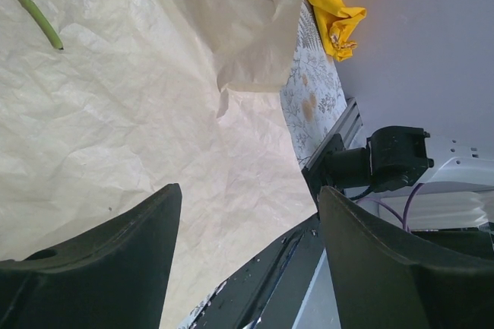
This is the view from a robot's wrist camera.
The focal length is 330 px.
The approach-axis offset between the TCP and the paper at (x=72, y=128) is 6 cm.
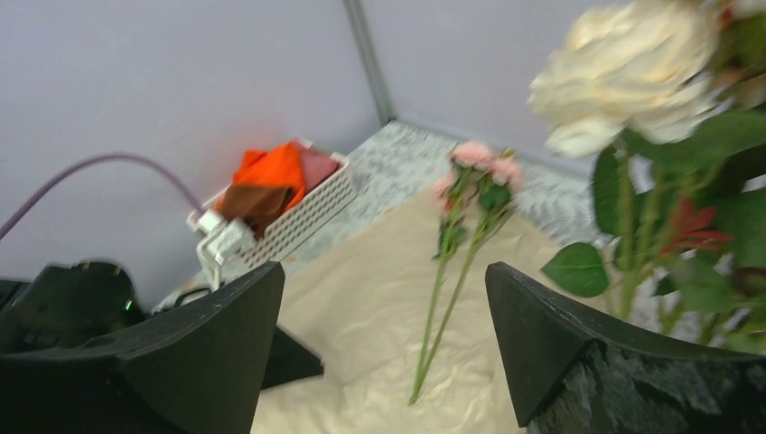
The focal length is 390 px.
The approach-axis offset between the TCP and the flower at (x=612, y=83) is 4 cm.
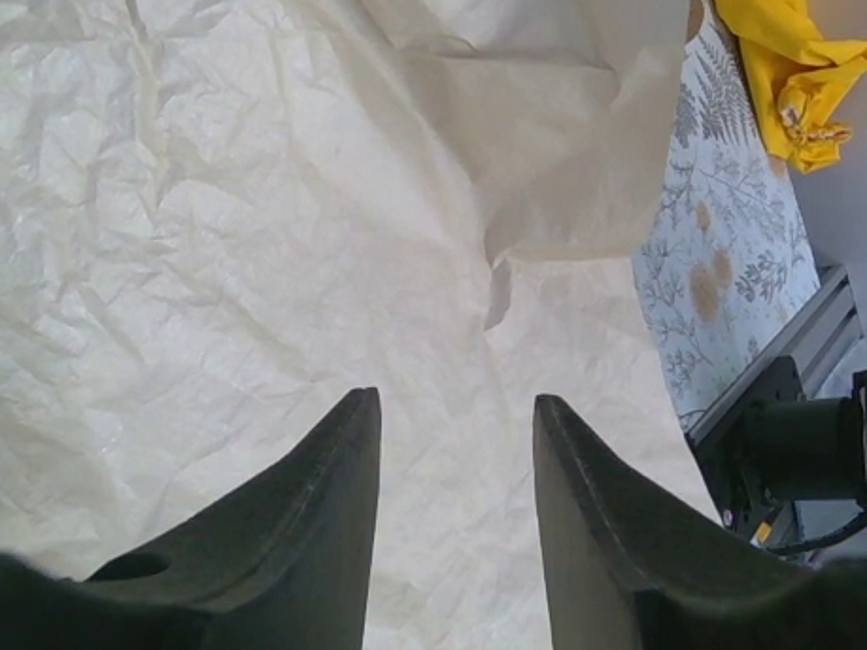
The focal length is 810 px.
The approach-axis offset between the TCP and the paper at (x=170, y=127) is 12 cm.
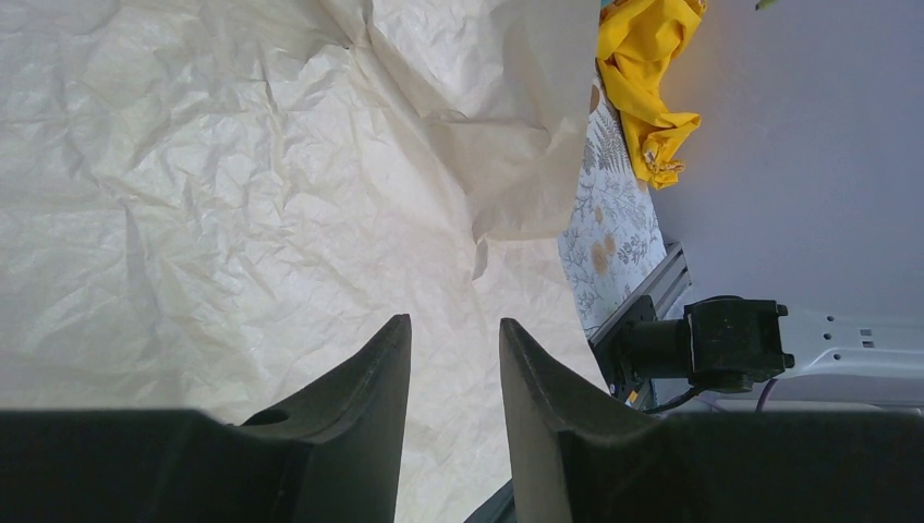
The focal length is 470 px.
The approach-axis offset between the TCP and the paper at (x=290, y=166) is 12 cm.
